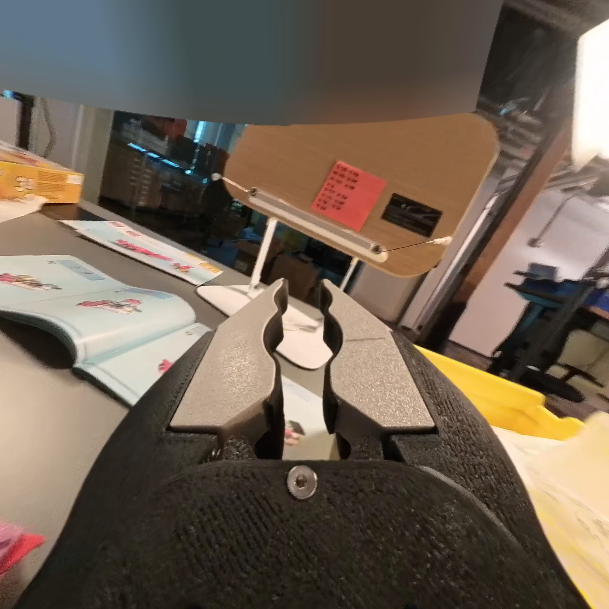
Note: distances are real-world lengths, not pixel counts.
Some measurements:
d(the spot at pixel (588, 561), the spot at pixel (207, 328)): 0.325 m
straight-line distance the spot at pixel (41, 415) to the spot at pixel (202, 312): 0.198 m
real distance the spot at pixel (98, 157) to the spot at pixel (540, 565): 4.056 m
